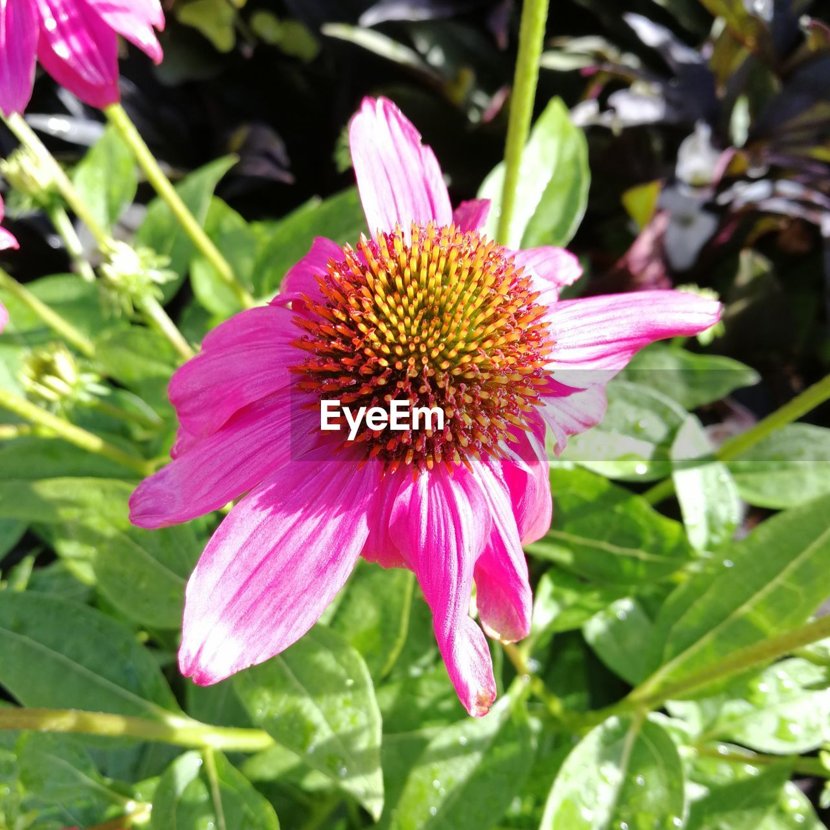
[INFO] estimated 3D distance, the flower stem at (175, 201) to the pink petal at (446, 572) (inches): 3
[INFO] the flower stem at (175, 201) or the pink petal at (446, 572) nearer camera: pink petal
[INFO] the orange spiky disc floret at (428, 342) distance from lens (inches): 6
